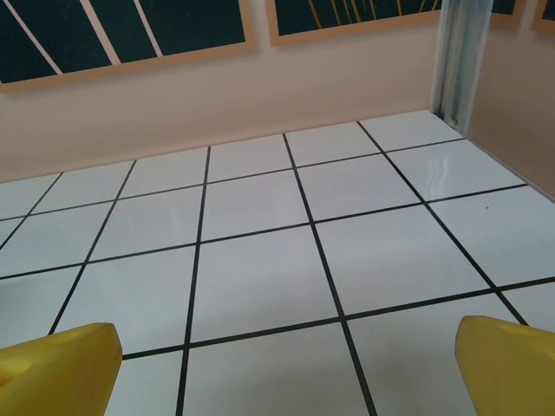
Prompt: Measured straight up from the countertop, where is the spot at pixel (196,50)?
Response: ~11.0 cm

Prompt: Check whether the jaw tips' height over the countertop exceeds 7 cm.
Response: Yes

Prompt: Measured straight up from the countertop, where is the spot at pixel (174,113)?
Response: ~4.0 cm

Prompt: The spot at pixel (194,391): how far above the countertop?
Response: ~0.0 cm

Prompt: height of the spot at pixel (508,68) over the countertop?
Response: ~5.8 cm

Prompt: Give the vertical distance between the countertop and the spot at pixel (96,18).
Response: ~16.2 cm

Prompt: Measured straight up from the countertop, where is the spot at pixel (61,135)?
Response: ~3.8 cm

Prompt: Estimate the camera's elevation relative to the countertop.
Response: ~18.6 cm

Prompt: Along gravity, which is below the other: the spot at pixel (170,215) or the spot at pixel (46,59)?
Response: The spot at pixel (170,215)

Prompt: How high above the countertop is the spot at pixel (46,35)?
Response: ~15.4 cm

